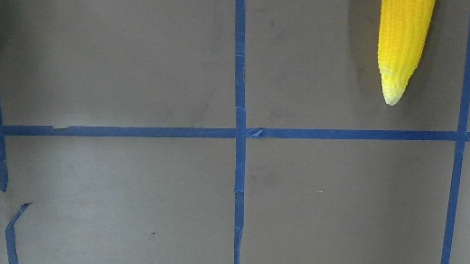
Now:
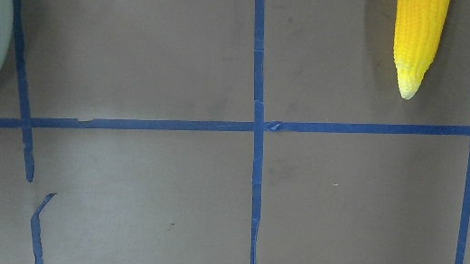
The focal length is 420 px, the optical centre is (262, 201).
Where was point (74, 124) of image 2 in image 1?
[49, 131]
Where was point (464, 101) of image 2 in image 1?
[448, 106]
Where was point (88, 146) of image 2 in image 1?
[63, 155]
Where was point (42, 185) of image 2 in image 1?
[17, 195]
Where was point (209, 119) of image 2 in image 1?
[189, 126]
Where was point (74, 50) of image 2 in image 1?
[47, 54]
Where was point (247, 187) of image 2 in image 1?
[229, 195]
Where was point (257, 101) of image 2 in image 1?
[238, 107]
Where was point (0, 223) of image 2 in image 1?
out of view
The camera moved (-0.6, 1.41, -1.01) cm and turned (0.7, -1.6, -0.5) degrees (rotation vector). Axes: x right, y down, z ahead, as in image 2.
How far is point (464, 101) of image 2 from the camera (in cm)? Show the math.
In image 1: (448, 106)
Lens distortion: small
Without the rotation = (448, 106) rotated by (-0.7, 1.6, 0.5) degrees = (462, 112)
Shift in y = 112 - 101 = 11 px
Pixels from centre = 112 - 201 = -89 px
Depth = (focal length * move down - pixels from centre * move ahead) / shift = (420 * 1.41 - (-89) * (-1.01)) / 11 = (592.2 - 89.89) / 11 = 502.31 / 11 = 45.7 cm
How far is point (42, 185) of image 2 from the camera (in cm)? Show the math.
In image 1: (17, 195)
Lens distortion: small
Without the rotation = (17, 195) rotated by (-0.7, 1.6, 0.5) degrees = (33, 198)
Shift in y = 198 - 185 = 13 px
Pixels from centre = 198 - 201 = -3 px
Depth = (focal length * move down - pixels from centre * move ahead) / shift = (420 * 1.41 - (-3) * (-1.01)) / 13 = (592.2 - 3.03) / 13 = 589.17 / 13 = 45.3 cm
